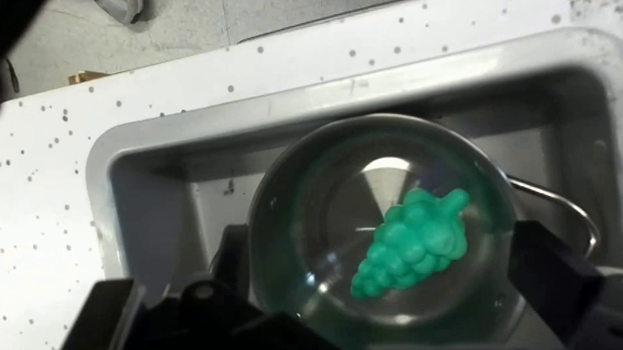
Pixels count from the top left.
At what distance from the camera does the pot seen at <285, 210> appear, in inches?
around 10.2 in
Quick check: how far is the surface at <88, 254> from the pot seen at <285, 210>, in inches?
around 4.3 in
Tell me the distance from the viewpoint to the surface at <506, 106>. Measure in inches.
around 9.8 in
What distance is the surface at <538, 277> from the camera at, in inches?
around 5.7 in
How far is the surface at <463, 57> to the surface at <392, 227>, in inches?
around 3.1 in
